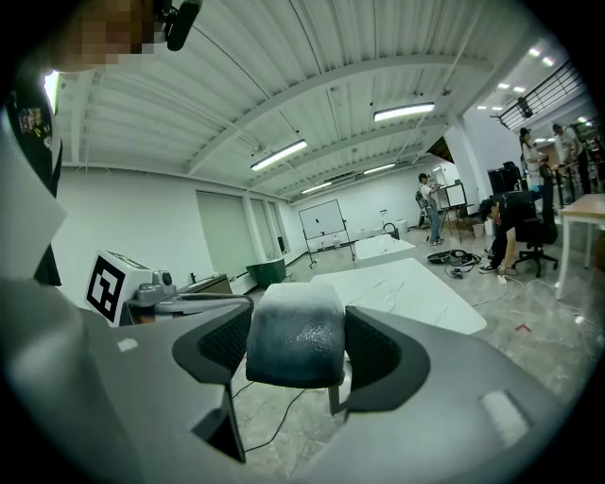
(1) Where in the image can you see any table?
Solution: <406, 289>
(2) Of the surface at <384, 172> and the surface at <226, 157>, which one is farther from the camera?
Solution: surface at <384, 172>
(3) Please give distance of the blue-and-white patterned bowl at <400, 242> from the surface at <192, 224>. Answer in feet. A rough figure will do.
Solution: not visible
